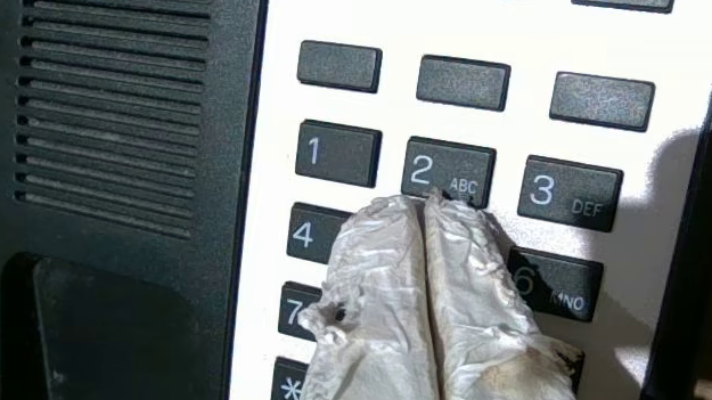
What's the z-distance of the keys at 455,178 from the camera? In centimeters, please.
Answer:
Approximately 12.2 cm.
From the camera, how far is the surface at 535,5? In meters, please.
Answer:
Approximately 0.116 m.
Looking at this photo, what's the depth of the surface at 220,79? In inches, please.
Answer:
Approximately 5.5 in.
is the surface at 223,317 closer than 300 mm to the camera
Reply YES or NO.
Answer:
YES.
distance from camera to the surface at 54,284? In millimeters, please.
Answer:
Approximately 167 mm.
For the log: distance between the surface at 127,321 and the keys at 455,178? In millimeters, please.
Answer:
Approximately 82 mm.
